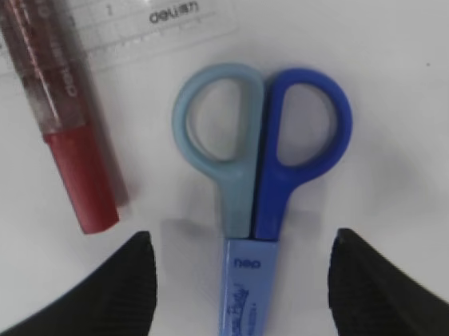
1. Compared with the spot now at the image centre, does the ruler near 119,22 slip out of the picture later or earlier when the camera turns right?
earlier
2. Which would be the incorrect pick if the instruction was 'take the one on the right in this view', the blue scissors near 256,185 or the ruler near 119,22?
the ruler
